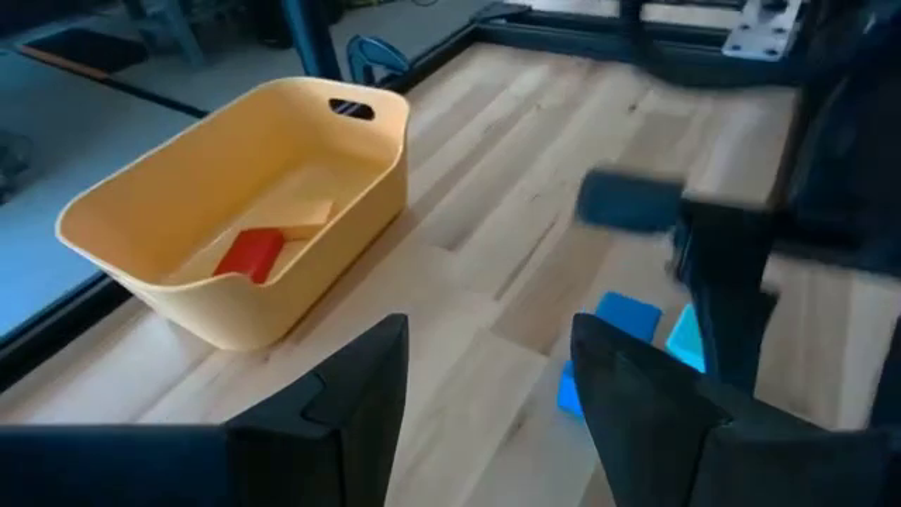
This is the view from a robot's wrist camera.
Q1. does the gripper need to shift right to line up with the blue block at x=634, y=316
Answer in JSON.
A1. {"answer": true}

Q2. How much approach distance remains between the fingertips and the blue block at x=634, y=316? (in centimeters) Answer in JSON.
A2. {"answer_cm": 11.1}

